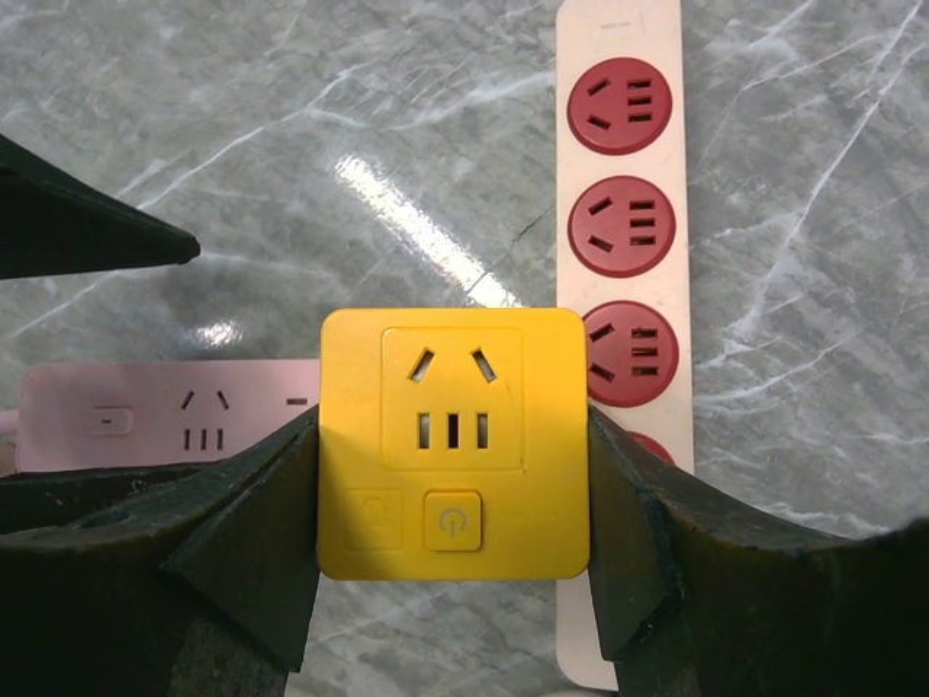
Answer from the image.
If a box is put right beside the yellow plug on its right-hand side in the picture, is it horizontally closer to the pink power strip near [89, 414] than the yellow plug is?
No.
Placing cropped thumbnails of the yellow plug and the pink power strip side by side in their original left-to-right order, which would be at the right end, the pink power strip or the yellow plug?
The yellow plug.
If an ultrasonic sensor beside the lens pinged both, which echo would return first: the yellow plug or the pink power strip?
The yellow plug.
